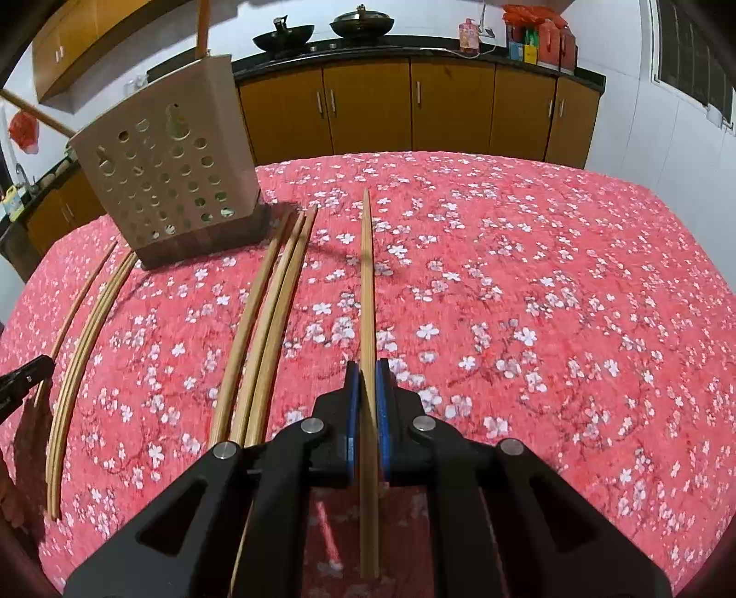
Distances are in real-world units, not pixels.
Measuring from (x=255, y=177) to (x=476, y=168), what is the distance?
0.23 metres

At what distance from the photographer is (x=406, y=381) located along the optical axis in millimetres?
129

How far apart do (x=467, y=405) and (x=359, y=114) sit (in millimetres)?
1315

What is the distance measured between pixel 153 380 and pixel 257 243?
0.13 meters

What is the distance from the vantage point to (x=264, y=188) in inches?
10.46

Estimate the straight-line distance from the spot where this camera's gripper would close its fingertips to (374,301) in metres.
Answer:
0.05

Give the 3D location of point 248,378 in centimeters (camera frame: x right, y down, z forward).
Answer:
(-6.0, 4.0, 13.1)

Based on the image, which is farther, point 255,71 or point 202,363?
point 255,71

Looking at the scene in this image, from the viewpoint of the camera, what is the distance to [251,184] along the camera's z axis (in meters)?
0.20

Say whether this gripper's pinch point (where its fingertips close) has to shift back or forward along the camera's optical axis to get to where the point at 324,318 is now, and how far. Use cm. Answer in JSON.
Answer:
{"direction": "forward", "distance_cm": 2.7}

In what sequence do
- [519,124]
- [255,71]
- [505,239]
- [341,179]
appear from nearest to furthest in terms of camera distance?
[505,239] < [341,179] < [255,71] < [519,124]

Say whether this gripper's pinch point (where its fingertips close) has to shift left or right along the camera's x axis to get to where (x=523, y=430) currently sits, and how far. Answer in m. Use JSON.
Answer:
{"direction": "right", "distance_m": 0.070}

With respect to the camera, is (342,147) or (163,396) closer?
(163,396)

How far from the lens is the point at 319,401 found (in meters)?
0.09

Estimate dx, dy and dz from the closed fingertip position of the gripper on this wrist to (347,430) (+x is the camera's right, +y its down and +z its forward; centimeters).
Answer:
(-0.7, 0.3, -5.1)

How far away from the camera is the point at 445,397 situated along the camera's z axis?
0.12 metres

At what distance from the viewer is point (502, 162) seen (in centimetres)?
29.6

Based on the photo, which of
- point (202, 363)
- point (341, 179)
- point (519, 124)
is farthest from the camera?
point (519, 124)

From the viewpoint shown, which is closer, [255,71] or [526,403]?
[526,403]

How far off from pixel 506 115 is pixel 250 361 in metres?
1.55

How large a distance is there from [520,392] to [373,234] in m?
0.14

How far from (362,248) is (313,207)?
7.2 centimetres

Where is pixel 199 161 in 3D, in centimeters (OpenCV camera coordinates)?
(-11.1, -9.1, 14.8)

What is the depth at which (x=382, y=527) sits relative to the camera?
86mm

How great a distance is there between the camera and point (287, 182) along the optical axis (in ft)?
0.89

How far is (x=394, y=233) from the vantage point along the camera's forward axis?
20.3 cm

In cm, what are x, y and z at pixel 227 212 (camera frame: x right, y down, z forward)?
(-10.4, -6.4, 18.6)
